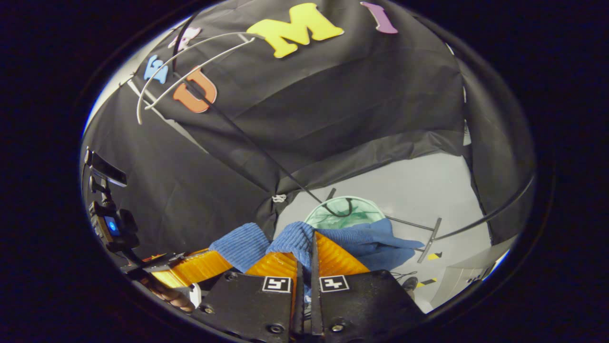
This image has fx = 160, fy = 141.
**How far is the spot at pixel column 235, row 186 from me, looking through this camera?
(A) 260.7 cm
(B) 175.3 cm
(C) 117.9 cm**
C

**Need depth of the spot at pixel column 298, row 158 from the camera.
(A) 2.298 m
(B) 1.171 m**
B

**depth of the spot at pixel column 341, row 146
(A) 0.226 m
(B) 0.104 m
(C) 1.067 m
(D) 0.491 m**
C

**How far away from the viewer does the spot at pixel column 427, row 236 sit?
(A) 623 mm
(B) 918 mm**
A

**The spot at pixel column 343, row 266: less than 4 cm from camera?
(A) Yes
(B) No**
B

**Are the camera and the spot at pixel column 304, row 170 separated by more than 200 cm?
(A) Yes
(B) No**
B

